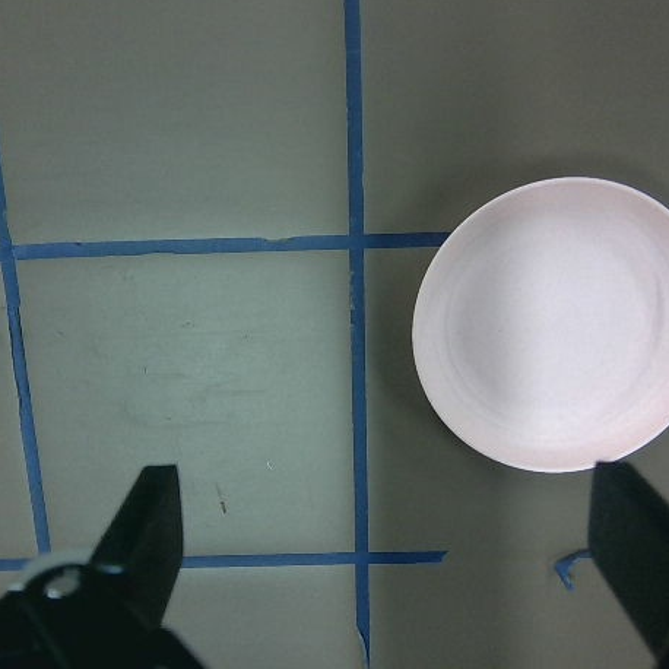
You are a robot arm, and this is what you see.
**Question:** How far in front of the tool tip does the plate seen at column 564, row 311 sit along the tool axis, ignoring sideways offset? Tell me briefly.
**Answer:** I'd say 31.3 cm.

**Question:** Do you need to move left to be aligned with the plate? Return a boolean.
**Answer:** False

